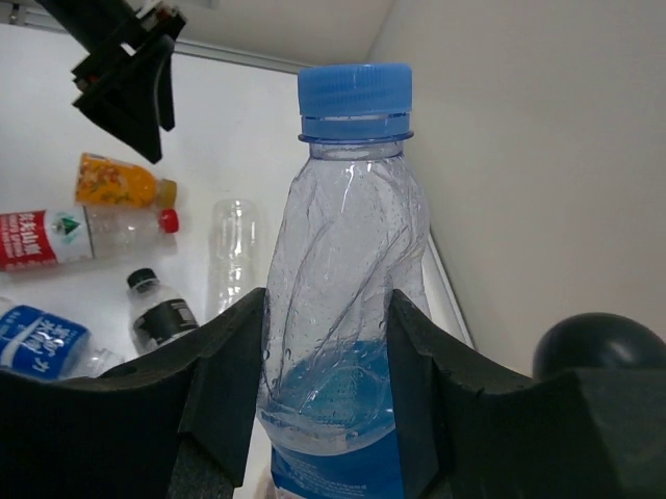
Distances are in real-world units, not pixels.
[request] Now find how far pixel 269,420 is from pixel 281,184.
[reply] About 55.9 centimetres
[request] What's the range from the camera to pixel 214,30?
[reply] About 80.8 centimetres
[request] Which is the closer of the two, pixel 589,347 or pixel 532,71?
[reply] Pixel 589,347
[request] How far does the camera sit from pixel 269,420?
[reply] About 14.7 centimetres
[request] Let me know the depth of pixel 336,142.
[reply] About 11.8 centimetres
